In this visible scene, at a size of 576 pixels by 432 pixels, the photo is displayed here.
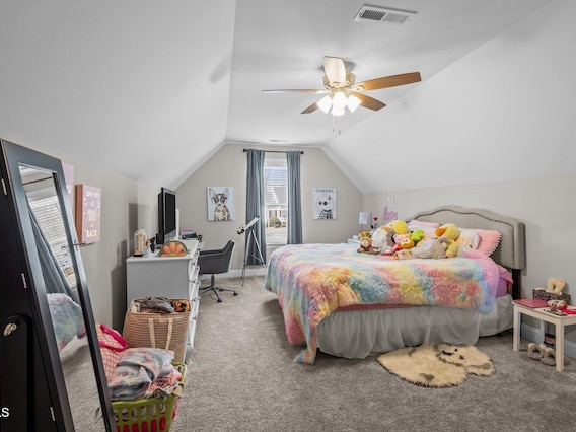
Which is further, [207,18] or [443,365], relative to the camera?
[443,365]

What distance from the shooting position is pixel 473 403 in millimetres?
2141

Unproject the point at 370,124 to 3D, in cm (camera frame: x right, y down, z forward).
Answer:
(116, -128, 469)

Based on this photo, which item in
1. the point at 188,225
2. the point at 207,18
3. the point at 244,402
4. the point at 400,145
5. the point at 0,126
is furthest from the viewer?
the point at 188,225

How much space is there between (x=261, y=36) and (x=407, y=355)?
110 inches

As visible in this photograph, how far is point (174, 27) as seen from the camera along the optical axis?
5.58 ft

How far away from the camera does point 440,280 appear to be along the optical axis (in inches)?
118

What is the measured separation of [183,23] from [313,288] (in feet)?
6.60

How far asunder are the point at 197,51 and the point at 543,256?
3.41 metres

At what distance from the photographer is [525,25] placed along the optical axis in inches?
88.8

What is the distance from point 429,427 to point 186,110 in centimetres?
292

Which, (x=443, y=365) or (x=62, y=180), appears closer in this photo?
(x=62, y=180)

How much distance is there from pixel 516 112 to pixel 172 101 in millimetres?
2845

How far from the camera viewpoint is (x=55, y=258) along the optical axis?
3.97ft

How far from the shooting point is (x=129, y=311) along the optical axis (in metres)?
2.46

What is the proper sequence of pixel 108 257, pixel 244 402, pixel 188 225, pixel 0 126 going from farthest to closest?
pixel 188 225, pixel 108 257, pixel 244 402, pixel 0 126

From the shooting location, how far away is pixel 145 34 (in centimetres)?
153

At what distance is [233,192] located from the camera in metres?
6.23

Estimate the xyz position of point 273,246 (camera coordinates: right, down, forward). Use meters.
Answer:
(-0.27, 0.59, 6.50)

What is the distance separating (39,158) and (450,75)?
3.20 m

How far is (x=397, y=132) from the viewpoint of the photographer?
439 centimetres

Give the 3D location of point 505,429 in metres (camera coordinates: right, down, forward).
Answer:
(1.24, 1.22, 1.89)

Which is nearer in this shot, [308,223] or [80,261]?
[80,261]
